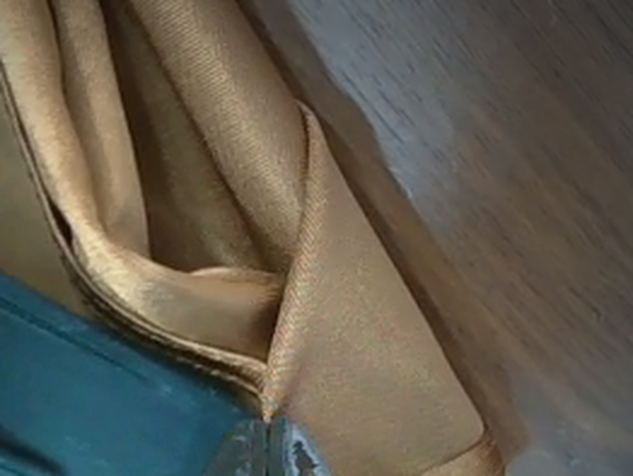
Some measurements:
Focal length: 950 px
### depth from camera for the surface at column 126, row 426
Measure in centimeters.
about 14.7 centimetres

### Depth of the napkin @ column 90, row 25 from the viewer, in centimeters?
about 15.8 centimetres

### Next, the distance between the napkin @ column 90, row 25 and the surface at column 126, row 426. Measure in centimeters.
about 6.5 centimetres

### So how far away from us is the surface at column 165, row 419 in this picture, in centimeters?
about 15.0 centimetres

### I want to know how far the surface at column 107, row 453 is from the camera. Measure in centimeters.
about 14.5 centimetres

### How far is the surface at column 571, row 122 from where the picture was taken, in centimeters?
about 15.8 centimetres

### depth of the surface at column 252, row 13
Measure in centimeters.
about 16.6 centimetres

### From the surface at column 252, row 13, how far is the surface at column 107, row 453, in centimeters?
about 7.8 centimetres

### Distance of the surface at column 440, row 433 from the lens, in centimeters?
about 16.2 centimetres

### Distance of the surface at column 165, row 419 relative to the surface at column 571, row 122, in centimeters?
about 8.1 centimetres

